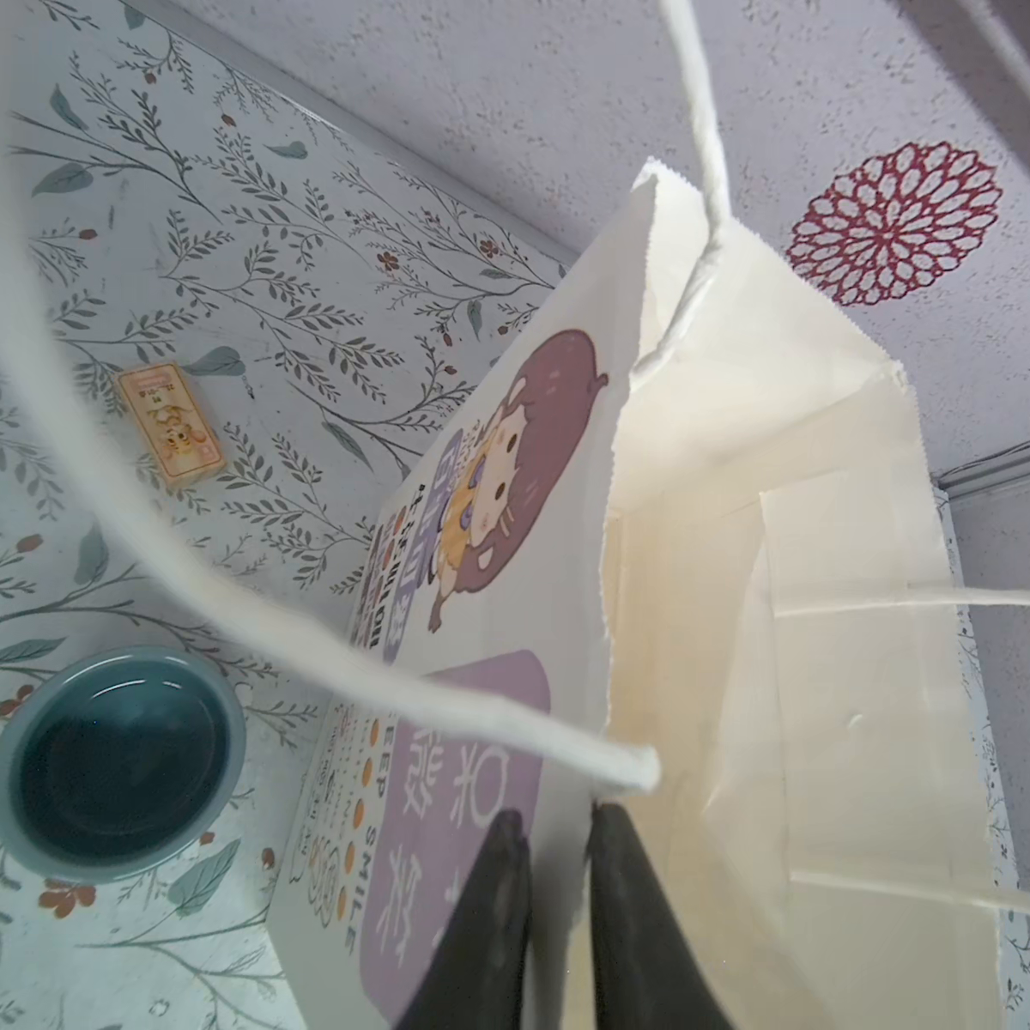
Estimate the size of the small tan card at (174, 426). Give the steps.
Actual size ~ 6.2 cm
Edges: (146, 368), (199, 478)
Apparent size = sqrt((199 - 146)**2 + (478 - 368)**2) = 122 px
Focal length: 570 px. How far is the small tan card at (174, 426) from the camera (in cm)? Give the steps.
Distance from the camera = focal length * actual size / apparent size = 570 * 6.2 / 122 = 29.0 cm
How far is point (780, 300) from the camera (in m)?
0.166
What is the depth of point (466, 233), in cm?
46.1
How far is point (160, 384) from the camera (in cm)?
30.3
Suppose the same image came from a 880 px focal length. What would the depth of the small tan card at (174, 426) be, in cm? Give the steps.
Distance from the camera = focal length * actual size / apparent size = 880 * 6.2 / 122 = 44.7 cm
